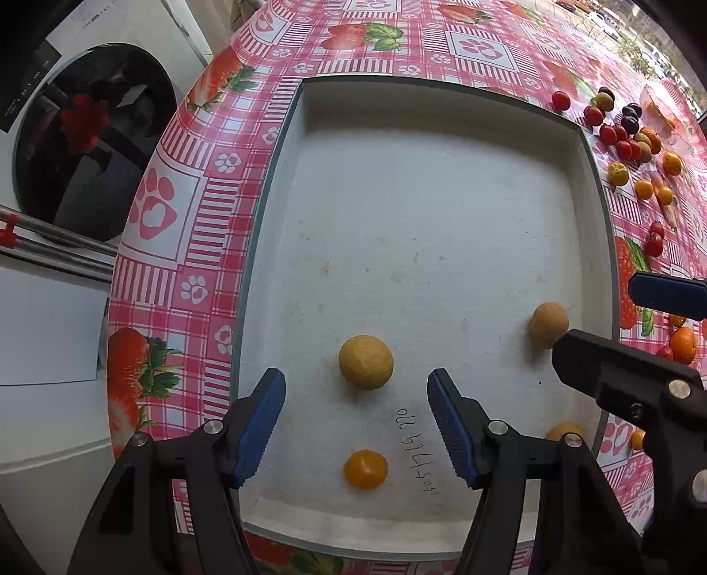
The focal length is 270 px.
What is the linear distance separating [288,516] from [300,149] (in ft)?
0.785

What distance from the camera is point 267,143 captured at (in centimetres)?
17.0

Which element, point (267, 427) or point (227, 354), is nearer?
point (267, 427)

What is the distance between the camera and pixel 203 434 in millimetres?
69

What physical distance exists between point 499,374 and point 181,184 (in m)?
0.236

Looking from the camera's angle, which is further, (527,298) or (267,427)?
(527,298)

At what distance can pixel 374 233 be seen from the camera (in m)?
0.154

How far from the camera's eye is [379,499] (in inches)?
5.28

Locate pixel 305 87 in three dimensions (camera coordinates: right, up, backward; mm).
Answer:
(-34, 146, -142)

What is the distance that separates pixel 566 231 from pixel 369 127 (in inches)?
6.15

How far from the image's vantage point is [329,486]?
0.452 ft

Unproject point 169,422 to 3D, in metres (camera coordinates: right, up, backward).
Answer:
(-0.127, -0.082, -0.141)

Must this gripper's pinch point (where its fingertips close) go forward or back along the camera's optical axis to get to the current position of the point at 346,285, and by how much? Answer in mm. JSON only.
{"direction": "forward", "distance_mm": 21}

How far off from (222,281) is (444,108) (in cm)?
19.2

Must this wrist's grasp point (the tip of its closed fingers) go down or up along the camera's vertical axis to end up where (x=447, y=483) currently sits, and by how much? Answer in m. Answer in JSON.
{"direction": "down", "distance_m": 0.075}

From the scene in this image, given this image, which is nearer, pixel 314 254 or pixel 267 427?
pixel 267 427

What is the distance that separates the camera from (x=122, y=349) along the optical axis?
0.393 feet

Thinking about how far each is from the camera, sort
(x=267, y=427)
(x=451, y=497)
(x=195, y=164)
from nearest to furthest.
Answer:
(x=267, y=427) < (x=451, y=497) < (x=195, y=164)

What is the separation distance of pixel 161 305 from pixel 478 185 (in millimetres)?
218

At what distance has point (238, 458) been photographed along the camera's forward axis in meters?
0.064

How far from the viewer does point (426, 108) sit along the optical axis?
0.504 ft

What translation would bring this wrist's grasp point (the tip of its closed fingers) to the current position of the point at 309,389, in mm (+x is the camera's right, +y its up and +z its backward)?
(-26, -14, -16)

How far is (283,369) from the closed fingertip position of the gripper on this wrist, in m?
0.045

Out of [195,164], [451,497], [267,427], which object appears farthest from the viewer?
[195,164]

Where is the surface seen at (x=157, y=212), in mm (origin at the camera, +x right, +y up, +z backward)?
(-128, 58, -136)

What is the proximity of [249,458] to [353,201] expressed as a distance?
143 mm

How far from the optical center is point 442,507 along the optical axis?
130 mm
